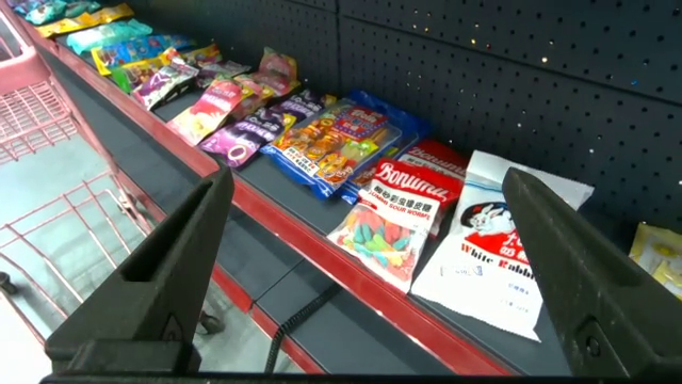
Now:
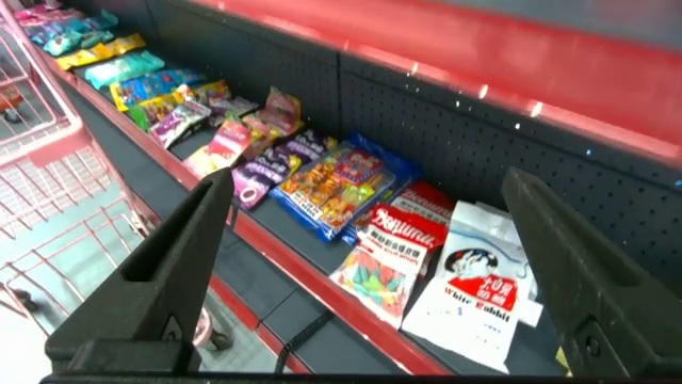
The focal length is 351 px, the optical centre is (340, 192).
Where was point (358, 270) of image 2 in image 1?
[360, 229]
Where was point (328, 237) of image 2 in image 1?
[326, 194]
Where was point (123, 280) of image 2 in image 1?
on the gripper
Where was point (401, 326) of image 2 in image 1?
[410, 290]
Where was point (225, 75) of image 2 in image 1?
[217, 40]
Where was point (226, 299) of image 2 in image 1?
[219, 280]
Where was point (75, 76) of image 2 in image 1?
[56, 43]
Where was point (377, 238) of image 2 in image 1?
[382, 193]
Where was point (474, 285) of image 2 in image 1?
[496, 241]
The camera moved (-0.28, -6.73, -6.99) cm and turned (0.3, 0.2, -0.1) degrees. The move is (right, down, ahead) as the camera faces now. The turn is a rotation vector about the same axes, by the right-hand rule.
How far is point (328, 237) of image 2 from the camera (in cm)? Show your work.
In image 1: (326, 194)
Lens distortion: small
Corrected for the turn = (326, 194) rotated by (-0.3, -0.2, 0.1) degrees = (325, 196)
Disparity in y = 196 - 237 = -41 px
Pixels from centre = 196 - 192 = 4 px
Depth = (focal length * move down - pixels from centre * move ahead) / disparity = (351 * (-6.73) - 4 * (-6.99)) / (-41) = (-2362.23 - (-27.96)) / (-41) = -2334.27 / (-41) = 56.9 cm
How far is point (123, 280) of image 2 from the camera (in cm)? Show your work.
In image 1: it moves with the camera, so can't triangulate
Depth ~ 7.8 cm
